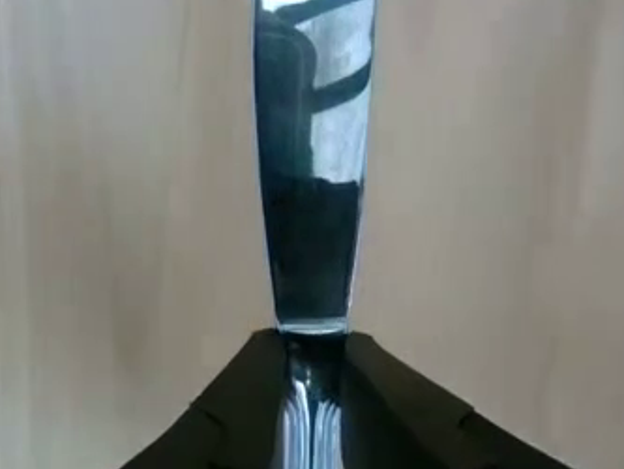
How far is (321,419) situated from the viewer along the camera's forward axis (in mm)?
99

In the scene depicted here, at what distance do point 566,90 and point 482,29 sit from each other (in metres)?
0.028

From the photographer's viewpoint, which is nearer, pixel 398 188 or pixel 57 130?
pixel 57 130

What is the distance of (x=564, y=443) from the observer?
16.8 centimetres

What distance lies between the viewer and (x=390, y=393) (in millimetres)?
81

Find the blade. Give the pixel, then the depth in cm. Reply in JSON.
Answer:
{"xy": [312, 235], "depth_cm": 9.7}

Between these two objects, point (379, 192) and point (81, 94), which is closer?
point (81, 94)

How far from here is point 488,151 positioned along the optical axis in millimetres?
155

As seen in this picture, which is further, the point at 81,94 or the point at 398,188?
the point at 398,188

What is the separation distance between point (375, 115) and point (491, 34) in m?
0.037

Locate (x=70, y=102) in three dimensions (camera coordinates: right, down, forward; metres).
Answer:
(-0.049, -0.027, 0.119)

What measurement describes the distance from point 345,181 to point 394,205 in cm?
5.2

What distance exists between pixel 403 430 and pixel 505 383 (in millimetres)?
98

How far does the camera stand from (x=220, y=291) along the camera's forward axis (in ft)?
0.432

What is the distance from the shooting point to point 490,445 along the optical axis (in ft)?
0.222

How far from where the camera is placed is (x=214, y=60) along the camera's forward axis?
129 millimetres

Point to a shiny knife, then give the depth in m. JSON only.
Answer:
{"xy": [312, 122], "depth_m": 0.094}

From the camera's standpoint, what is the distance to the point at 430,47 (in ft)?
0.485

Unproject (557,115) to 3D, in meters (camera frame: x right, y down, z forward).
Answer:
(0.061, -0.030, 0.162)
